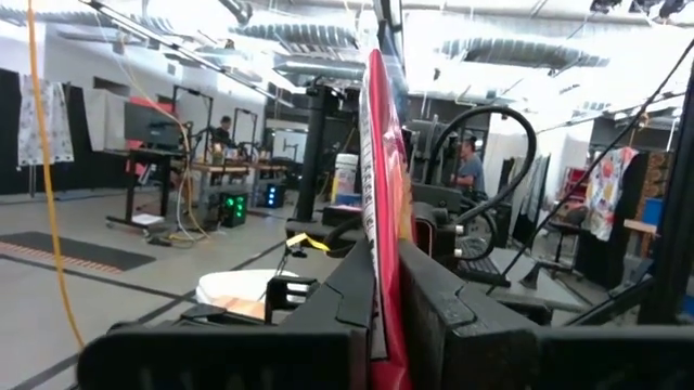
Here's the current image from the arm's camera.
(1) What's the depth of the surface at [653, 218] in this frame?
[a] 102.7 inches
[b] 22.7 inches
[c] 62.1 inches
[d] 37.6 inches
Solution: a
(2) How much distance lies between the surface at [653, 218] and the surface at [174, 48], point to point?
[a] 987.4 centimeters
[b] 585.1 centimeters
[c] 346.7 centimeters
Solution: b
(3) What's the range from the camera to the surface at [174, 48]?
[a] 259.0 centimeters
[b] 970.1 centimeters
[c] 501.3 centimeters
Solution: c
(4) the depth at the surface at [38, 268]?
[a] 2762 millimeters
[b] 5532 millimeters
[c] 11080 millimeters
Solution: a
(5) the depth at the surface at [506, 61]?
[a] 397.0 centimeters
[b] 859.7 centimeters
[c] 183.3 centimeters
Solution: a
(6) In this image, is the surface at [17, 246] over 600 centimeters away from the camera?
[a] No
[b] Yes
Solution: a
